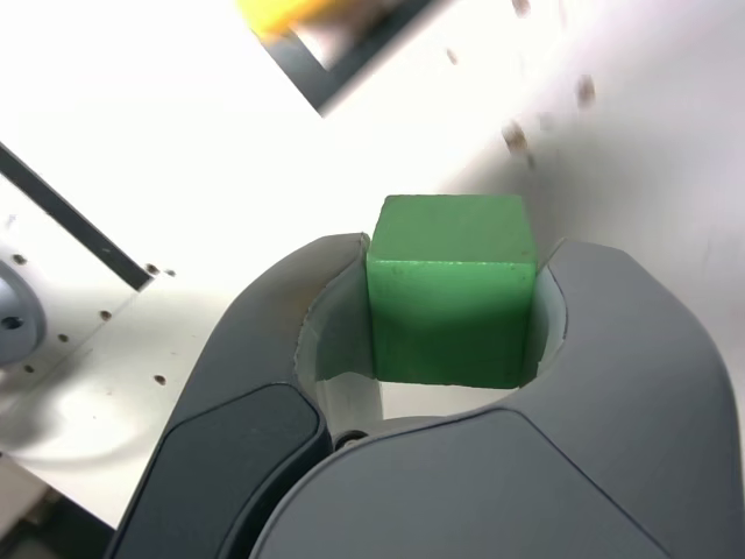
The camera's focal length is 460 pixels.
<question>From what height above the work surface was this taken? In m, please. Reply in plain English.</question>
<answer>It's 0.258 m up.</answer>
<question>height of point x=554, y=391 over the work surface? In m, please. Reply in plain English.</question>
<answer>It's 0.206 m up.</answer>
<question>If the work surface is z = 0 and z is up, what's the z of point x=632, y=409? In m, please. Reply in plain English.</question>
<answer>It's 0.209 m up.</answer>
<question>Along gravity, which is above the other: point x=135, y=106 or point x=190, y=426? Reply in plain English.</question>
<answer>It's point x=190, y=426.</answer>
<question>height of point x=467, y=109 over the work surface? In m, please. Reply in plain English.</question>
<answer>It's 0.000 m up.</answer>
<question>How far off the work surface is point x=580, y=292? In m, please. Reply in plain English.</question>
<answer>Its height is 0.183 m.</answer>
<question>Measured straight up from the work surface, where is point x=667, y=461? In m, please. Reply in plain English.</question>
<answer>It's 0.217 m up.</answer>
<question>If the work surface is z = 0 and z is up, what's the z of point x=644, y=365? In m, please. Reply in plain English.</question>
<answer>It's 0.201 m up.</answer>
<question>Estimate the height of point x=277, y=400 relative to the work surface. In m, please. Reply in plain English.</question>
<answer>Its height is 0.206 m.</answer>
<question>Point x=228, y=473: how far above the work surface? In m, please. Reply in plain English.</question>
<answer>It's 0.219 m up.</answer>
